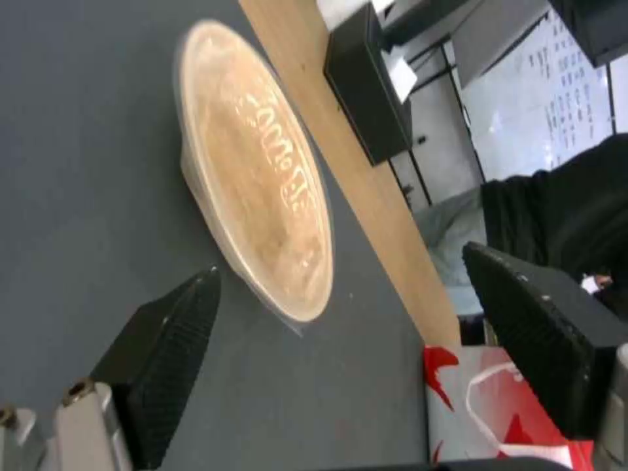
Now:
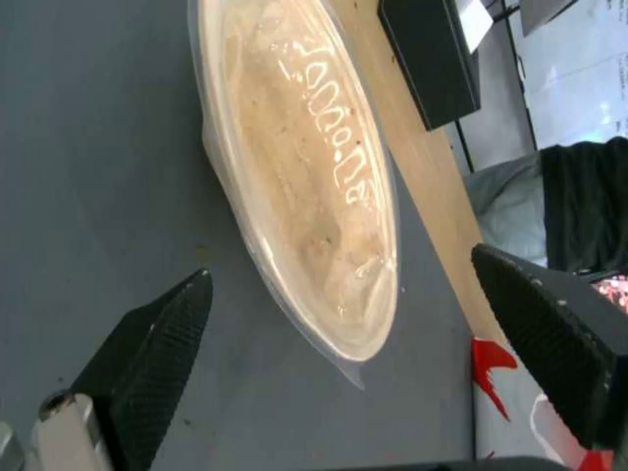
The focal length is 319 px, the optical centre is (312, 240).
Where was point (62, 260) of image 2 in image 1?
[87, 240]
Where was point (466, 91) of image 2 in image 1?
[399, 132]
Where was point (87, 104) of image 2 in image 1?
[103, 140]
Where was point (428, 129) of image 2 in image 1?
[372, 164]
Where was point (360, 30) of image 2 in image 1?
[307, 87]
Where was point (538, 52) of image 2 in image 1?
[480, 101]
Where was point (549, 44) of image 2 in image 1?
[489, 95]
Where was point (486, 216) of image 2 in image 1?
[440, 247]
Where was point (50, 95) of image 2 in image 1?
[80, 133]
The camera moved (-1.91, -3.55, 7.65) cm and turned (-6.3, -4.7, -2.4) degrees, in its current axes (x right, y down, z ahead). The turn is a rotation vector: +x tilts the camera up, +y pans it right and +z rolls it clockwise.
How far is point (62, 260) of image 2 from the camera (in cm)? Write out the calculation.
Match in image 1: (87, 240)
Lens distortion: small
With the camera's turn undone = (87, 240) rotated by (6.3, 4.7, 2.4) degrees = (124, 197)
Shift in y = 197 - 260 = -63 px
Pixels from centre = 197 - 240 = -43 px
Depth = (focal length * move down - pixels from centre * move ahead) / shift = (319 * (-3.55) - (-43) * 7.65) / (-63) = (-1132.45 - (-328.95)) / (-63) = -803.5 / (-63) = 12.8 cm
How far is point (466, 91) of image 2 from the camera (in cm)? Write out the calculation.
Match in image 1: (399, 132)
Lens distortion: small, but non-square pixels can throw off triangulation
Estimated depth ~ 51.0 cm
